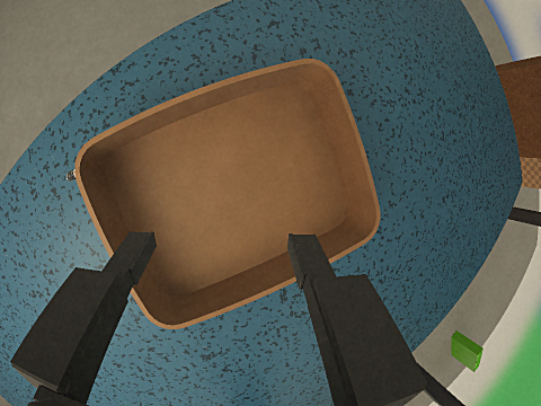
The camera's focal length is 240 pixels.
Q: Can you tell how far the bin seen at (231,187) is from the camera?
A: ~30.8cm.
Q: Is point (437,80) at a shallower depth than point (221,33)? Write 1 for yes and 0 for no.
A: 0
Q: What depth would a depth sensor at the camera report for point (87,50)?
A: ~72.7cm.
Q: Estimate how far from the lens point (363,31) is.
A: ~33.3cm.
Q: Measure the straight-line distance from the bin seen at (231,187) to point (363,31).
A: ~36.7cm.
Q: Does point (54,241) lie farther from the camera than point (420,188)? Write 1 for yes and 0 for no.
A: 0
